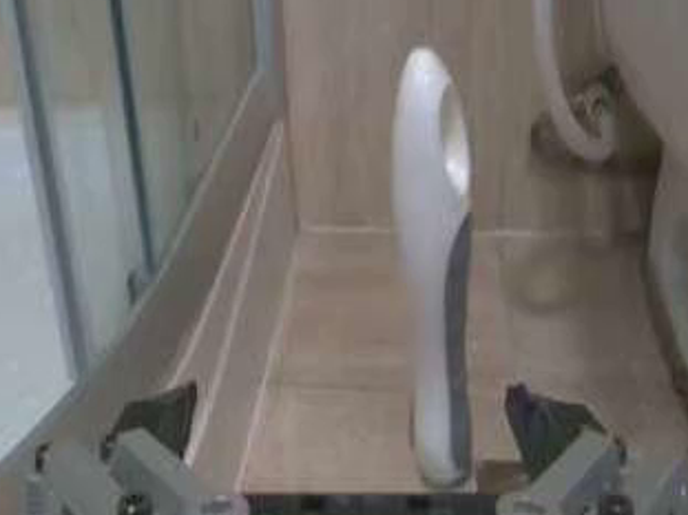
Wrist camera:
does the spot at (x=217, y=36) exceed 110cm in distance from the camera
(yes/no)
no
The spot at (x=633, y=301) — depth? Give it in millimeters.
The spot at (x=633, y=301) sits about 863mm away.
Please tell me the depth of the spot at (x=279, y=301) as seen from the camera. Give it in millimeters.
I'd say 839mm.
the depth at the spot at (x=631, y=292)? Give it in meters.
I'd estimate 0.874m.
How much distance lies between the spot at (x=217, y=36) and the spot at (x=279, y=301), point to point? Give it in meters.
The distance is about 0.250m.
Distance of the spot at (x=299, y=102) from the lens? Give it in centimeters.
It's about 88.8cm away.
